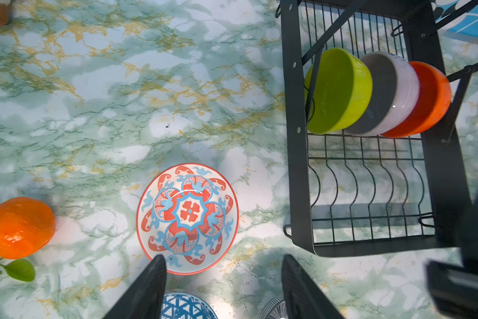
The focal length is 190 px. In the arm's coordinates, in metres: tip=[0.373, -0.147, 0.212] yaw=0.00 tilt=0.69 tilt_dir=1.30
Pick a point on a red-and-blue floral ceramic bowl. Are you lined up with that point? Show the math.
Red-and-blue floral ceramic bowl: pixel (187, 210)
Where the gripper would land if lowered vertically: (191, 220)
Offset right in the picture ~ -0.006 m
Offset up in the picture ~ 0.012 m
Picture right, in the arm's axes = (cos(yaw), sin(yaw)) = (cos(0.00), sin(0.00)) = (1.000, 0.000)
Picture up, in the arm's axes = (-sin(yaw), cos(yaw)) = (0.000, 1.000)
Move = offset right * picture right + offset up * picture up = -0.006 * (1.000, 0.000) + 0.012 * (0.000, 1.000) = (-0.006, 0.012) m
New position = tip + move = (0.373, -0.147) + (-0.006, 0.012) = (0.367, -0.135) m
Length of the move = sqrt((-0.006)**2 + 0.012**2) = 0.013 m
Lined up (within 0.02 m)? 0.013 < 0.02, so yes
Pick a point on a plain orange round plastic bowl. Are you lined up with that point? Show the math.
Plain orange round plastic bowl: pixel (435, 94)
Where the gripper would land if lowered vertically: (191, 220)
Offset right in the picture ~ 0.320 m
Offset up in the picture ~ 0.157 m
Picture right, in the arm's axes = (cos(yaw), sin(yaw)) = (cos(0.00), sin(0.00)) = (1.000, 0.000)
Picture up, in the arm's axes = (-sin(yaw), cos(yaw)) = (0.000, 1.000)
Move = offset right * picture right + offset up * picture up = 0.320 * (1.000, 0.000) + 0.157 * (0.000, 1.000) = (0.320, 0.157) m
New position = tip + move = (0.373, -0.147) + (0.320, 0.157) = (0.693, 0.010) m
Length of the move = sqrt(0.320**2 + 0.157**2) = 0.356 m
Lined up (within 0.02 m)? 0.356 >= 0.02, so no
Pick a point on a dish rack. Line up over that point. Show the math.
Dish rack: pixel (380, 192)
Where the gripper would land if lowered vertically: (191, 220)
Offset right in the picture ~ 0.345 m
Offset up in the picture ~ 0.036 m
Picture right, in the arm's axes = (cos(yaw), sin(yaw)) = (cos(0.00), sin(0.00)) = (1.000, 0.000)
Picture up, in the arm's axes = (-sin(yaw), cos(yaw)) = (0.000, 1.000)
Move = offset right * picture right + offset up * picture up = 0.345 * (1.000, 0.000) + 0.036 * (0.000, 1.000) = (0.345, 0.036) m
New position = tip + move = (0.373, -0.147) + (0.345, 0.036) = (0.718, -0.111) m
Length of the move = sqrt(0.345**2 + 0.036**2) = 0.347 m
Already lined up (within 0.02 m)? 0.347 >= 0.02, so no
